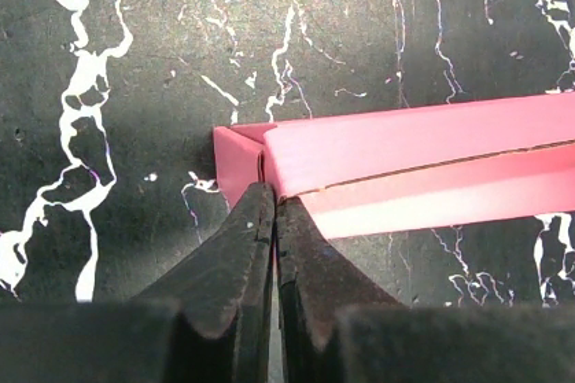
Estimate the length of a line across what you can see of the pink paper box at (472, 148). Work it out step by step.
Physical size ≈ 3.2 cm
Edges: (468, 103), (480, 220)
Size in pixels = √((480 - 468)² + (220 - 103)²) = 118 px
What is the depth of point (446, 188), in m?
0.157
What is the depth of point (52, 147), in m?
0.212
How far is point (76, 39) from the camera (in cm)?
21.2
